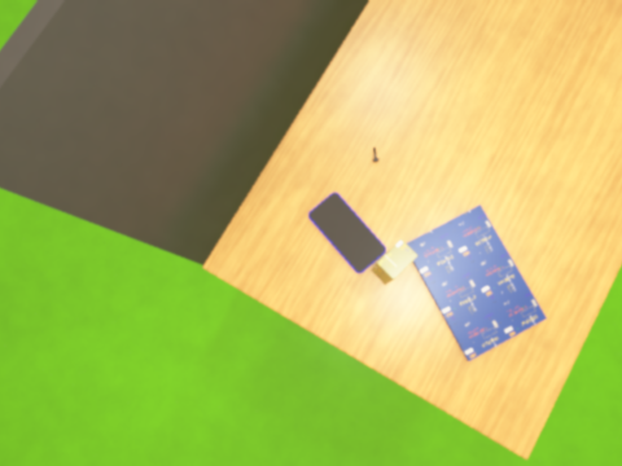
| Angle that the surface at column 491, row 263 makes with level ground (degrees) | 0 |
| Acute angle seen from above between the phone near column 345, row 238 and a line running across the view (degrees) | 50 |
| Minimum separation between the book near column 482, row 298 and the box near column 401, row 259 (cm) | 1.2 |
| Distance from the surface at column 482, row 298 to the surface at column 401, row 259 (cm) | 19.9 |
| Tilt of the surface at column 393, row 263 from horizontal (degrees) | 0 |
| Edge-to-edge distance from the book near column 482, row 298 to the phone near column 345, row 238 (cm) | 3.2 |
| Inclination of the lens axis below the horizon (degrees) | 80 |
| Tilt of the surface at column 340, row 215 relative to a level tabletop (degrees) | 0 |
